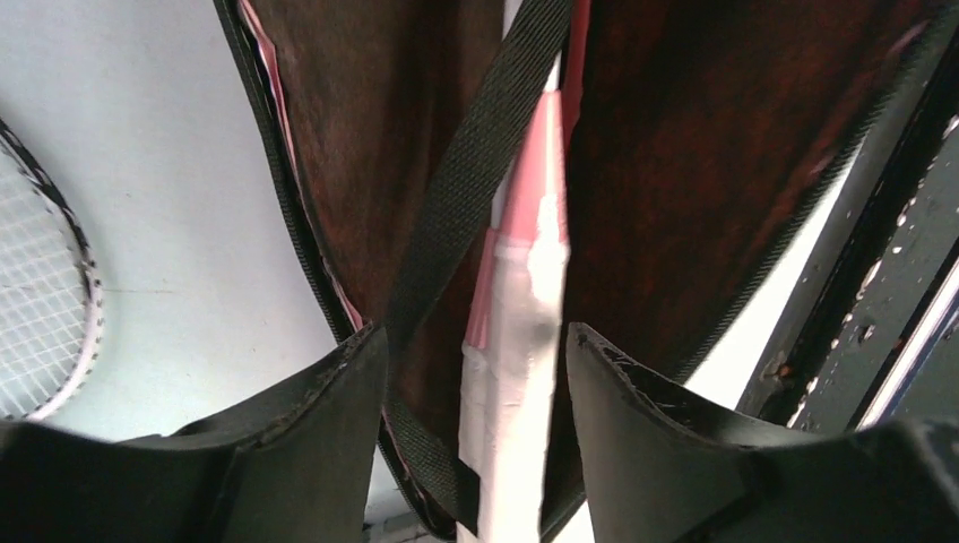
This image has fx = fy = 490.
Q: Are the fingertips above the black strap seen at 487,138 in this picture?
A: no
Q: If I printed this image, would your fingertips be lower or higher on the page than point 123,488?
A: higher
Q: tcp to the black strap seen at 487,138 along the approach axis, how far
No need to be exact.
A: 3 cm
